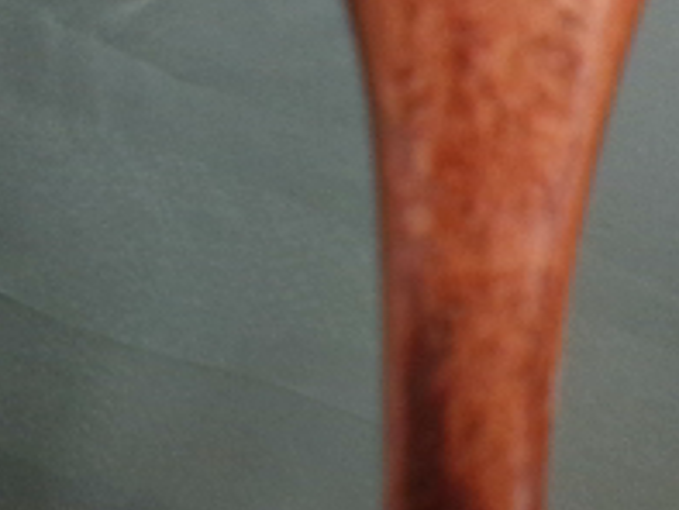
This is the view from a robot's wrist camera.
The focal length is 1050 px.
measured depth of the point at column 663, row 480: 52.6 centimeters
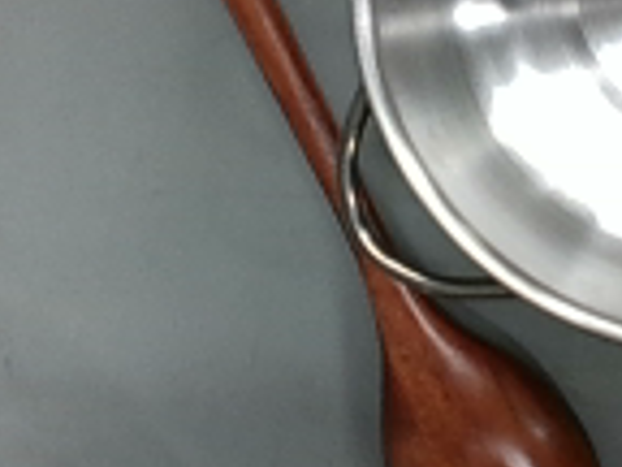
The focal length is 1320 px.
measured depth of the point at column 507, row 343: 27.7 centimeters
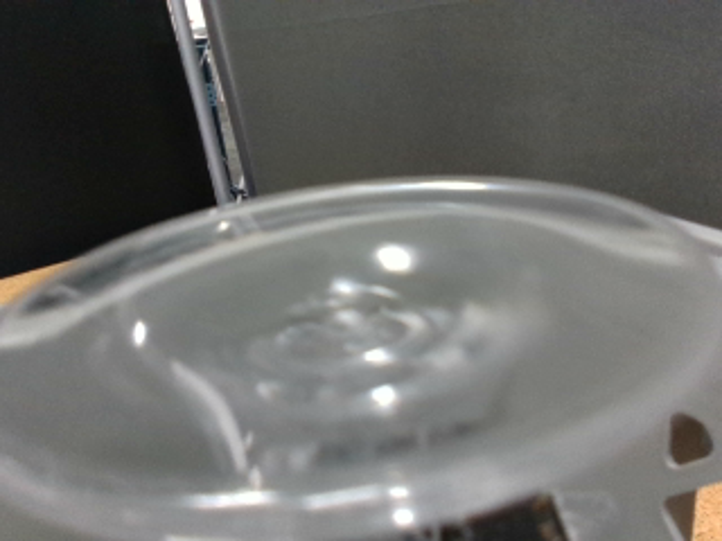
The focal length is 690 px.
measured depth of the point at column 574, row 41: 31.3 centimeters
